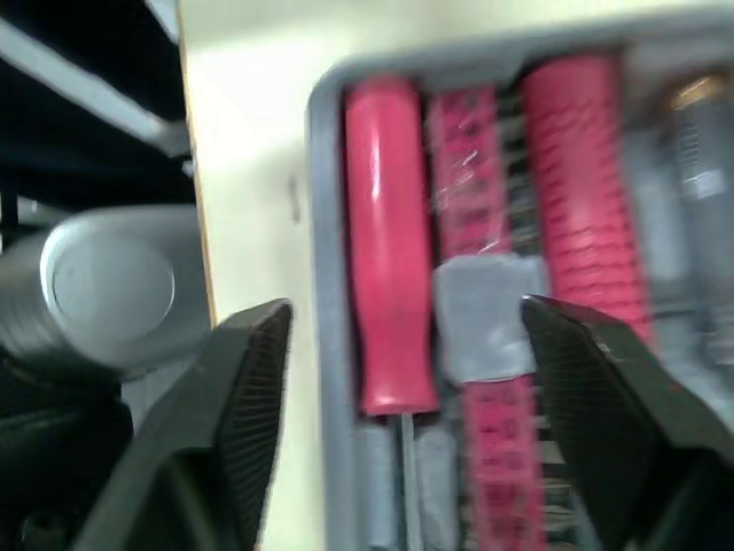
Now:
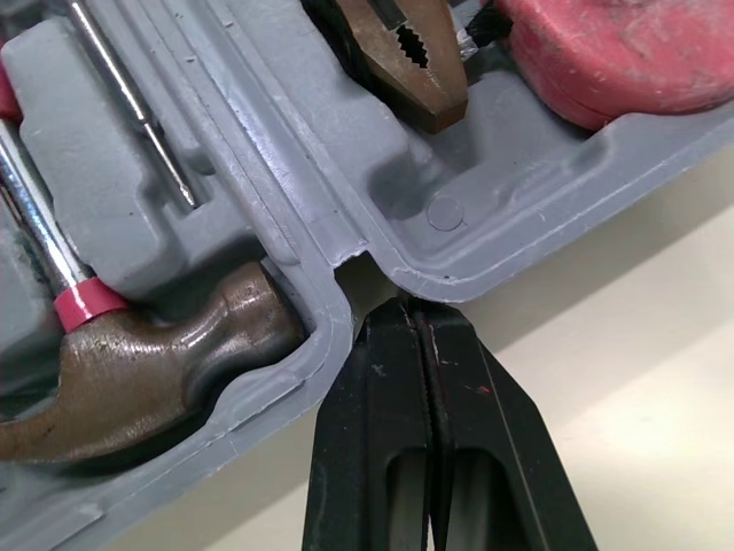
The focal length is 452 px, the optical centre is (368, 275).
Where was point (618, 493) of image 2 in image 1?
out of view
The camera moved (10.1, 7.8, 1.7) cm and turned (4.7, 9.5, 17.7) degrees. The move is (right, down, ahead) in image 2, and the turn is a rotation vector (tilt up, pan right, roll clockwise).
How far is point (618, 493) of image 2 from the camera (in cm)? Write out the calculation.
Match in image 1: out of view, so can't triangulate
Depth ~ 10.4 cm
